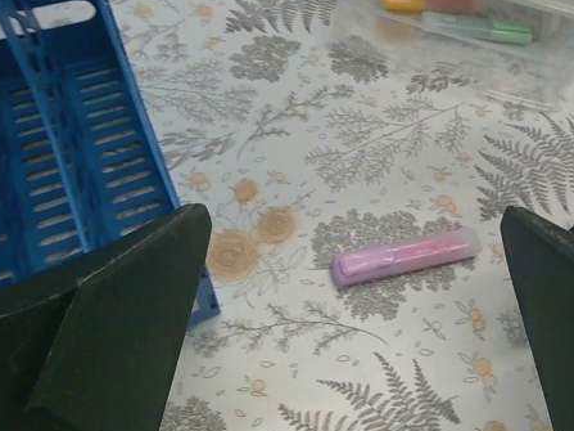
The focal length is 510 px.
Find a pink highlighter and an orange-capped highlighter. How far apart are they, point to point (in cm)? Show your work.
Pink highlighter: at (376, 261), depth ≈ 37.0 cm
Orange-capped highlighter: at (397, 0), depth ≈ 51.4 cm
Gap across the image ≈ 23.7 cm
Depth gap = 51.4 - 37.0 = 14.4 cm
Total distance = √(gap across the image² + depth gap²) = √(23.7² + 14.4²) = 27.7 cm
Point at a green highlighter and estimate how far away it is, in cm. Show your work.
Pixel: (496, 30)
Edge pixels: (422, 21), (533, 35)
Apparent size = √((533 - 422)² + (35 - 21)²) = 112 px
True size ≈ 11.7 cm
Depth = focal length × true size / apparent size = 510 × 11.7 / 112 = 53.3 cm
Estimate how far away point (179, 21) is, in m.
0.491
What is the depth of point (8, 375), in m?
0.066
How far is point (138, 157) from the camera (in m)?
0.403
